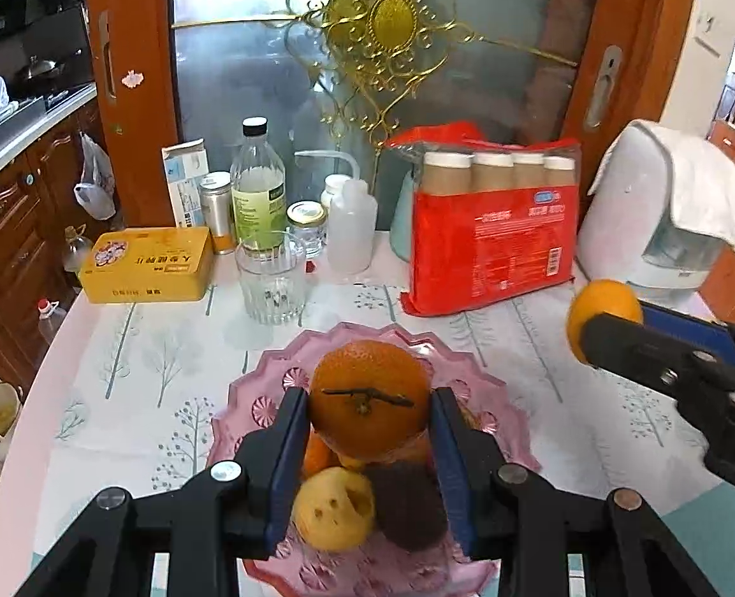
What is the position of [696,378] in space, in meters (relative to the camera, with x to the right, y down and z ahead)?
(0.091, 0.022, 0.078)

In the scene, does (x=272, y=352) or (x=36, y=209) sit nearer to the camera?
(x=272, y=352)

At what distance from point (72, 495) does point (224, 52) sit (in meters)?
0.574

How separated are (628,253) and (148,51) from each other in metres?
0.737

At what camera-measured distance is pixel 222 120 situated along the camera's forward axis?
19.93 inches

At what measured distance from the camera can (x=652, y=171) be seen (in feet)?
1.343

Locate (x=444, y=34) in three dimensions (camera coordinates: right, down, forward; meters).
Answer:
(0.107, -0.363, 0.444)

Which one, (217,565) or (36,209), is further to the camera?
(36,209)

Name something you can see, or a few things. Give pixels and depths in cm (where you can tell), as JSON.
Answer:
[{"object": "green label", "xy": [257, 199], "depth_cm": 47.2}, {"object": "clear glass", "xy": [271, 283]}, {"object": "white appliance", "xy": [665, 219], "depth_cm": 41.4}, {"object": "pink glass fruit plate", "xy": [264, 410]}, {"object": "yellow tin", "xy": [146, 265], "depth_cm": 45.0}, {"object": "dark avocado", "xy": [408, 506], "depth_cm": 26.4}]

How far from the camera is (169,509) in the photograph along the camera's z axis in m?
0.065

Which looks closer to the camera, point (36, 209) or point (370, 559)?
point (370, 559)

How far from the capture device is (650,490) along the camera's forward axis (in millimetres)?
335

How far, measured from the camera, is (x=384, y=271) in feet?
1.834

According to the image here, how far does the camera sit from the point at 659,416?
1.348 feet

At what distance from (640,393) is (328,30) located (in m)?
0.657

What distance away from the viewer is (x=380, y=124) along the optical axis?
540mm

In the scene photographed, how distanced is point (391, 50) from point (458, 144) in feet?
0.579

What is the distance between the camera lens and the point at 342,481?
279 mm
